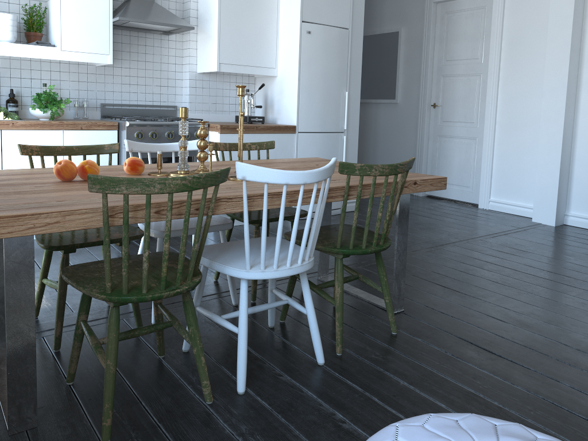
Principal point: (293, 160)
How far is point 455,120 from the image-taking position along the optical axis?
5.94 m

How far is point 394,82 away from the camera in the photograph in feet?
21.5

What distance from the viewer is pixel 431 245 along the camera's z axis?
12.9 ft

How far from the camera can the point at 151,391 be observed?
1.82 meters

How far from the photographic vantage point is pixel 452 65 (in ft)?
19.5

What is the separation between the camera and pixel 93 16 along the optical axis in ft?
12.8

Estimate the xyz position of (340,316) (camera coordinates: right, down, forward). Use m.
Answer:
(0.20, 0.66, 2.15)

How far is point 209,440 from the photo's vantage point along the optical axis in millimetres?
1560

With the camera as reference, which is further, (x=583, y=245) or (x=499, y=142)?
(x=499, y=142)

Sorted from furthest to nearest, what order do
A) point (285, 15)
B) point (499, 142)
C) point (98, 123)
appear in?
1. point (499, 142)
2. point (285, 15)
3. point (98, 123)

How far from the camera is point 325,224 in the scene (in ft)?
10.0

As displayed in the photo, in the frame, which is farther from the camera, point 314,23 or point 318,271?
point 314,23

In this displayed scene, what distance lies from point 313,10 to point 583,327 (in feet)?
10.7

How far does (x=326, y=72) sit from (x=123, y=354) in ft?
10.6

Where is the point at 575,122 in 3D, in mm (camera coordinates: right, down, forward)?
(2678, -364, 4817)

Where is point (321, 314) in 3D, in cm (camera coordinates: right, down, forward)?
(14, 78, 255)

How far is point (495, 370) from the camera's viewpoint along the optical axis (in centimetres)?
206

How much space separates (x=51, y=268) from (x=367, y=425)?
2.27 m

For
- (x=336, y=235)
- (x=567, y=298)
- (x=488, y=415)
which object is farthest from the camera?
(x=567, y=298)

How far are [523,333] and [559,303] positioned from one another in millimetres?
560

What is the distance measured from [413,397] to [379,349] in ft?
1.21

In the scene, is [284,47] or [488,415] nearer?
[488,415]

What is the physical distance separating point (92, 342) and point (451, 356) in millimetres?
1448
